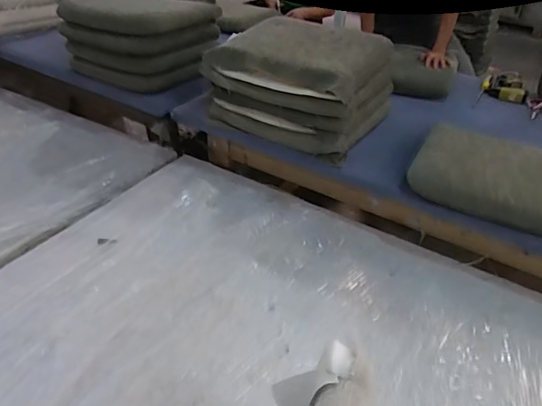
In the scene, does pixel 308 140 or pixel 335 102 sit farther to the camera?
pixel 308 140

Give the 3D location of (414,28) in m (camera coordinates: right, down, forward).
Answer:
(0.613, -0.746, 1.995)

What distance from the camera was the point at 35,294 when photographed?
40.22 inches

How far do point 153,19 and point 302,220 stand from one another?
842 mm

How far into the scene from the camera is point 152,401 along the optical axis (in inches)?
33.27

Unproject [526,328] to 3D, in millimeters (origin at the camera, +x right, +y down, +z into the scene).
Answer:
(558, 275, 1019)

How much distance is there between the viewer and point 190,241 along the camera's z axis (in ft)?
3.876

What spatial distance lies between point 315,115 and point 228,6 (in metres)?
1.490

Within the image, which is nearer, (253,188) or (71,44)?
(253,188)

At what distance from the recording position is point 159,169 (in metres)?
1.456

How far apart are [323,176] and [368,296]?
396 millimetres

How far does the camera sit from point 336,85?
1161 millimetres

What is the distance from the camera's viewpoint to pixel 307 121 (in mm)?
1263

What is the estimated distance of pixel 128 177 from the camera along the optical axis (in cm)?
141.1

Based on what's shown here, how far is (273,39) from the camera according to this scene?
4.461 ft

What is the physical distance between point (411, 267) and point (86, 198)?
0.904m

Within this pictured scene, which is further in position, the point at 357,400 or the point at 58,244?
the point at 58,244

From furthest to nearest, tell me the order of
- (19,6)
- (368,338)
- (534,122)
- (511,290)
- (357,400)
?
(19,6) → (534,122) → (511,290) → (368,338) → (357,400)

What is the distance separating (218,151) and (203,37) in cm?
43.7

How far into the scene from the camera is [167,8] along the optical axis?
5.054 feet

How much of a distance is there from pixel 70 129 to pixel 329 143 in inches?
37.75

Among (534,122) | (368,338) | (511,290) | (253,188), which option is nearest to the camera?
(368,338)

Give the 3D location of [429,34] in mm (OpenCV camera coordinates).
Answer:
(673, -714, 1979)
